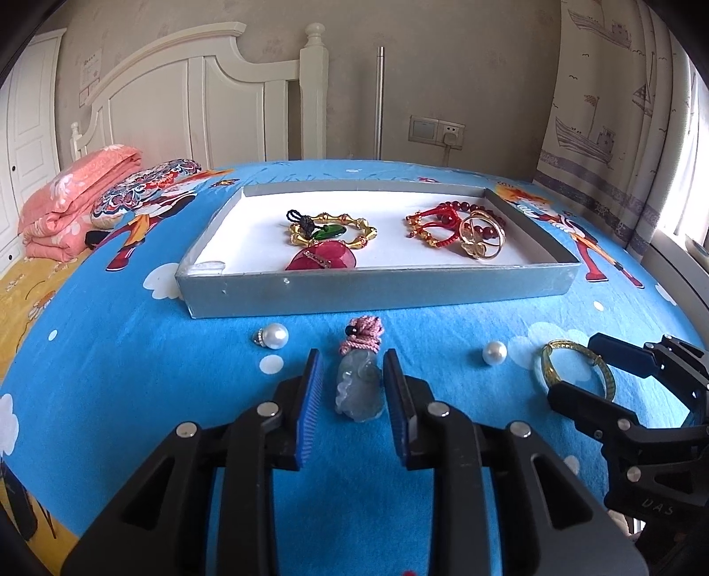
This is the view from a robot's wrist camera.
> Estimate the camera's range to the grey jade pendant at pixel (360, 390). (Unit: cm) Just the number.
11.1
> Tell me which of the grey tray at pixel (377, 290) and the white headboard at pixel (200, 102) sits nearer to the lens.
grey tray
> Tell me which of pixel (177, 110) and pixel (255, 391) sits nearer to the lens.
pixel (255, 391)
